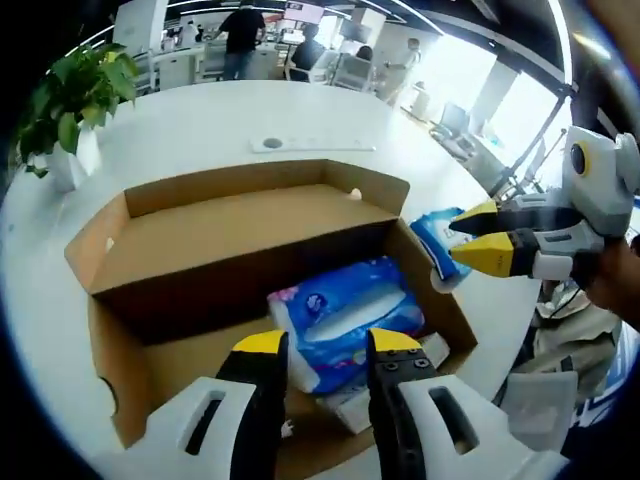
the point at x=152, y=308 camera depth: 12.0 centimetres.
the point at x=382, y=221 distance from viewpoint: 19.5 centimetres.
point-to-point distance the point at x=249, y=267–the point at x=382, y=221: 12.5 centimetres.
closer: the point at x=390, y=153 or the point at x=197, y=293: The point at x=197, y=293.
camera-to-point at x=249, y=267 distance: 14.7 centimetres.
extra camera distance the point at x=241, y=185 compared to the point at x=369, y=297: 7.2 centimetres.
